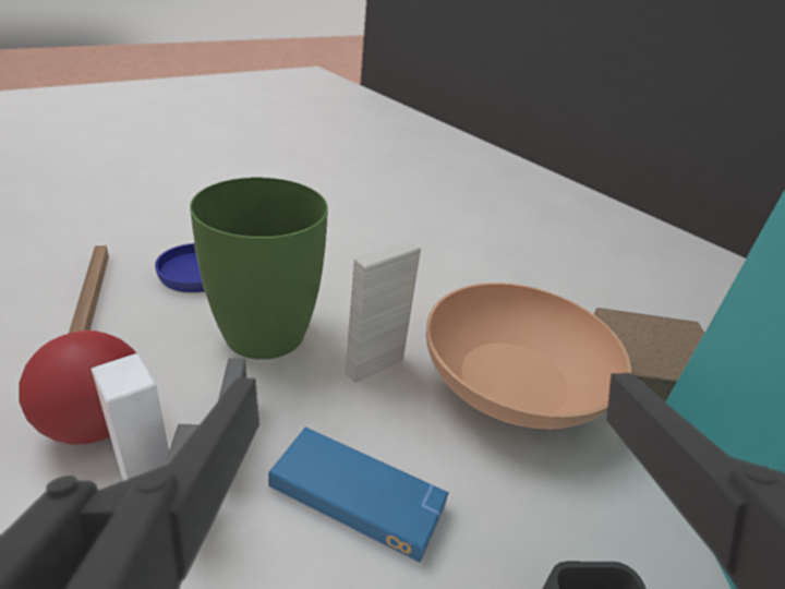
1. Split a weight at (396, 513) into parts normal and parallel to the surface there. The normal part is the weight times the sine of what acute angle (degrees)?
90°
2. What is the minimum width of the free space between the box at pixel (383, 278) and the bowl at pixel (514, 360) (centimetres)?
1.1 centimeters
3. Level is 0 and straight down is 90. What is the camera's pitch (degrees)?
35°
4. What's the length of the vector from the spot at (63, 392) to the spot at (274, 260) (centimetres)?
11.6 centimeters
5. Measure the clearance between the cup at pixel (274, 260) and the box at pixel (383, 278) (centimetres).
2.7 centimeters
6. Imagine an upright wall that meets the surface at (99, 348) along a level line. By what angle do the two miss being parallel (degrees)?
67°
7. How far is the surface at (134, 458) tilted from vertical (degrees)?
0°
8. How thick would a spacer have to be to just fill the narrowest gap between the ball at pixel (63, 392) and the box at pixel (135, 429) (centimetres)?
1.2 centimeters
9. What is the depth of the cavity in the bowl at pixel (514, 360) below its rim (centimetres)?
3.2 centimeters
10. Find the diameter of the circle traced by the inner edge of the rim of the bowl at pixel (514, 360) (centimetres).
11.9 centimeters
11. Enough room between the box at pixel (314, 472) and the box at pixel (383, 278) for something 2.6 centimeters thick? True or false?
true
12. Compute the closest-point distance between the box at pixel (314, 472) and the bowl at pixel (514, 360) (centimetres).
4.9 centimeters
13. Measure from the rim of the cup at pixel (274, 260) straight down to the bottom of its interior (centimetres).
9.2 centimeters
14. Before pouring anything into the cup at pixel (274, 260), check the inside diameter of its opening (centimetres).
7.5 centimeters
